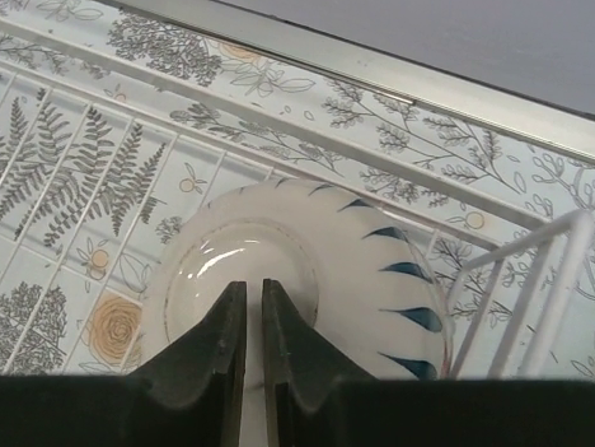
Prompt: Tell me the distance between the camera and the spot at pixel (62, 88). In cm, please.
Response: around 31.0 cm

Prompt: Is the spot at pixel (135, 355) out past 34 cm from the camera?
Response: no

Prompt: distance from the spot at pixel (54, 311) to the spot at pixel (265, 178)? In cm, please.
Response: around 14.5 cm

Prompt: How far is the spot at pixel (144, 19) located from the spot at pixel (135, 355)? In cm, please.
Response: around 20.9 cm

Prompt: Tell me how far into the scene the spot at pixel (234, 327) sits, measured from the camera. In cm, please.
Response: around 11.1 cm

